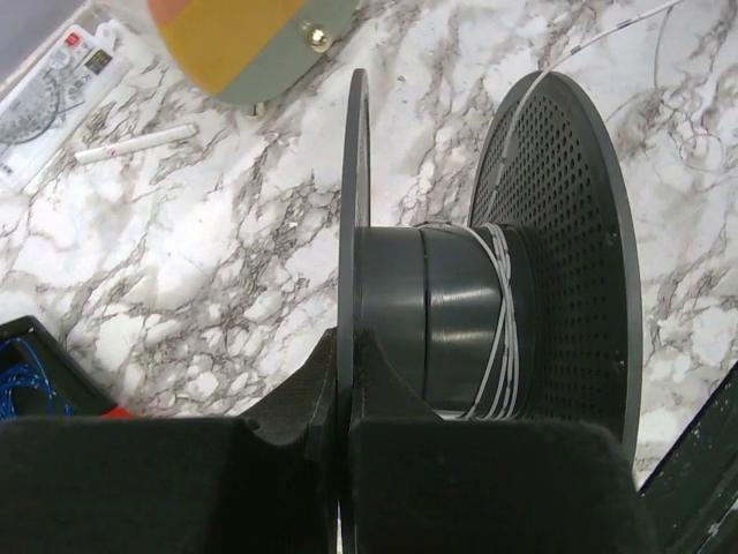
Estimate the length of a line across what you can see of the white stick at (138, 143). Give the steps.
True span ≈ 12.6 cm
Endpoints: (76, 160), (196, 128)
Span in the image = √((196 - 76)² + (160 - 128)²) = 124 px
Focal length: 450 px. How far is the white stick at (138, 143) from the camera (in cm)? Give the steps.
Distance = focal length × true span / span in the image = 450 × 12.6 / 124 = 45.7 cm
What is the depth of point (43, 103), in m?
0.467
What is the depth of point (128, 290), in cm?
43.9
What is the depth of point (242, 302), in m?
0.434
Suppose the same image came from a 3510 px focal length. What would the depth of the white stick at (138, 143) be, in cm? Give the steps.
Distance = focal length × true span / span in the image = 3510 × 12.6 / 124 = 356.7 cm
